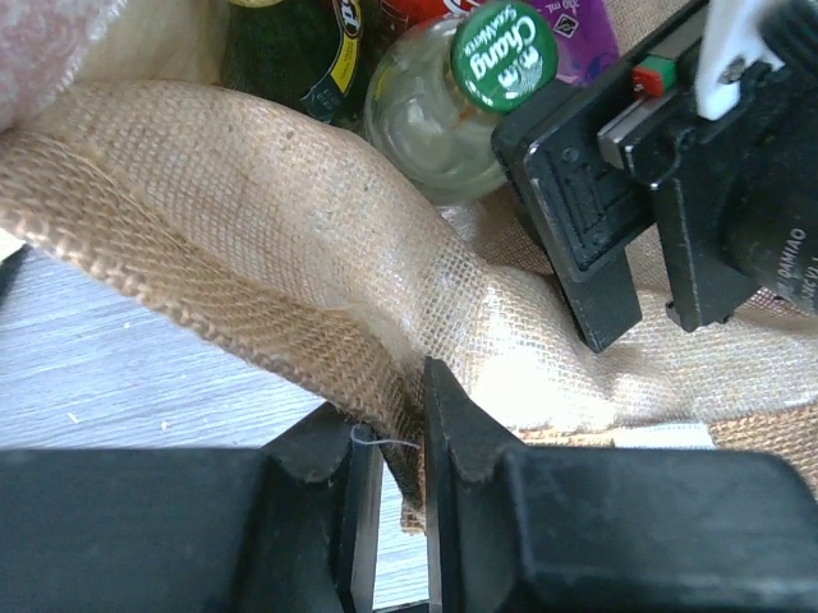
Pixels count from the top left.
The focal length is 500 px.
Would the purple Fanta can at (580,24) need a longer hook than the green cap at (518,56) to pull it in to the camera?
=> yes
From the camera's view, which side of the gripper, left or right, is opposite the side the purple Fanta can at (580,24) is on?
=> left
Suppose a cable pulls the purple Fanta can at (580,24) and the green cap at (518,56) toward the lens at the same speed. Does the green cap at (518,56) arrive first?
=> yes
